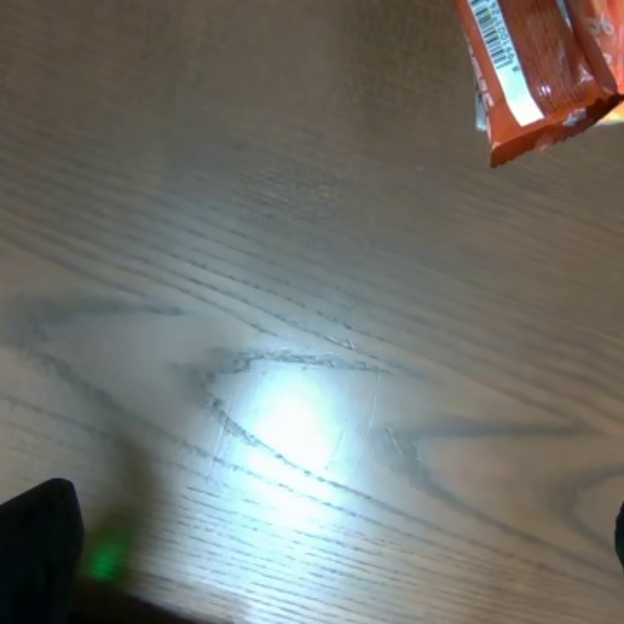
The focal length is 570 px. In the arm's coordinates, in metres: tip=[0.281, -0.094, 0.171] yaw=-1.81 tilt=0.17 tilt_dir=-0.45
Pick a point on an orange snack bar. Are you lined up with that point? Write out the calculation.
Orange snack bar: pixel (548, 94)
Spot straight below the gripper: (331, 275)
Error right in the image ≈ 0.076 m
Error up in the image ≈ 0.078 m
Image right, in the arm's axes = (cos(yaw), sin(yaw)) = (cos(-1.81), sin(-1.81)) = (-0.237, -0.972)
Image up, in the arm's axes = (-sin(yaw), cos(yaw)) = (0.972, -0.237)
Move = error right × image right + error up × image up = 0.076 × (-0.237, -0.972) + 0.078 × (0.972, -0.237) = (0.058, -0.092) m
Goal = tip + move = (0.281, -0.094) + (0.058, -0.092) = (0.339, -0.186) m
Length of the move = √(0.058² + (-0.092)²) = 0.109 m
Lined up (within 0.02 m)? 0.109 ≥ 0.02, so no
